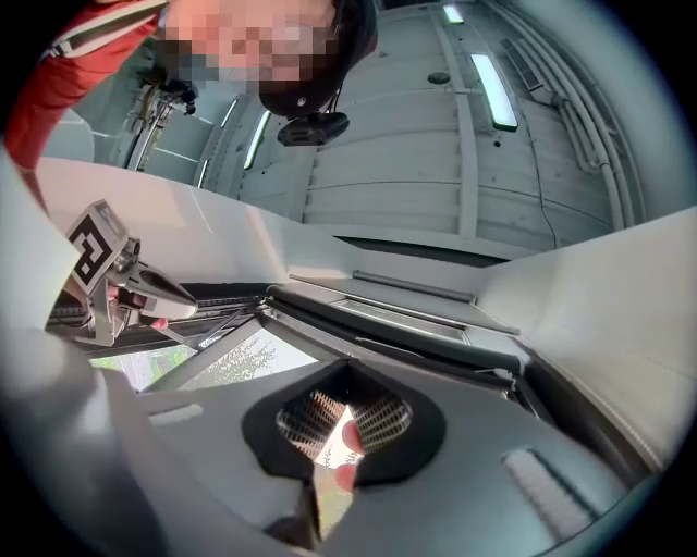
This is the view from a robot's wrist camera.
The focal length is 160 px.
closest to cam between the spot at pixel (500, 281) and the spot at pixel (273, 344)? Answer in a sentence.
It looks like the spot at pixel (273, 344) is nearer.
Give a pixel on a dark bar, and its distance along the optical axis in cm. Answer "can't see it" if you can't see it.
(414, 287), 94.9 cm
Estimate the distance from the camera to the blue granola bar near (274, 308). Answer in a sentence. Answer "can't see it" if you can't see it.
can't see it
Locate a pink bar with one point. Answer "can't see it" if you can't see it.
can't see it
